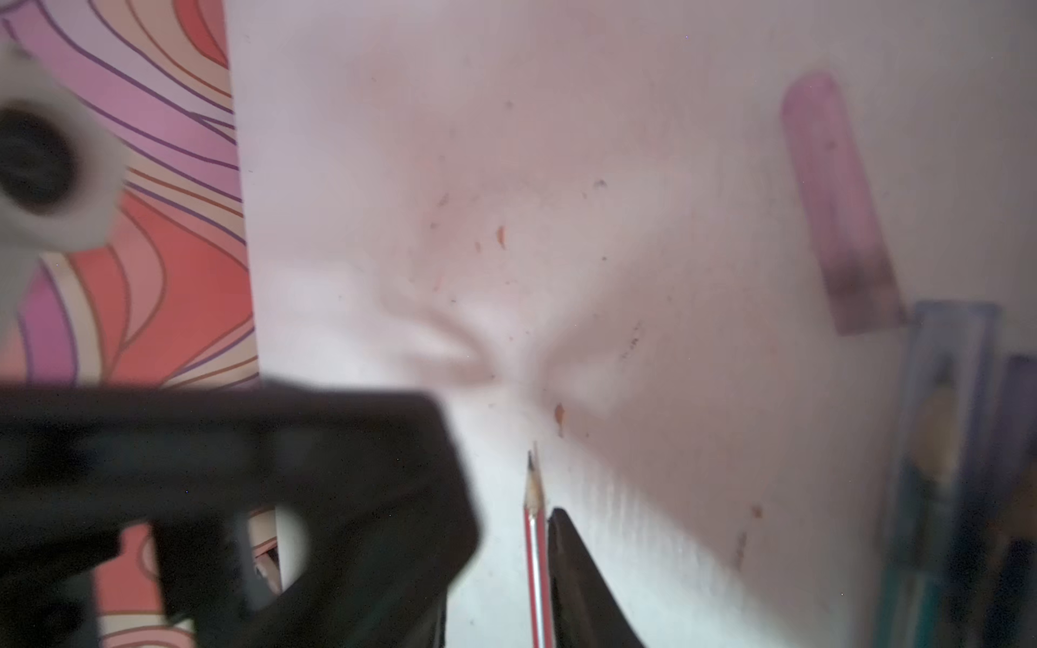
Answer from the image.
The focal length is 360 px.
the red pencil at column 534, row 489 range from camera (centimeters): 13.3
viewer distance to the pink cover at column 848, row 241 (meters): 0.074
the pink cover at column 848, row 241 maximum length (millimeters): 51
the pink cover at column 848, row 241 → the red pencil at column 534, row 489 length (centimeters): 11.1
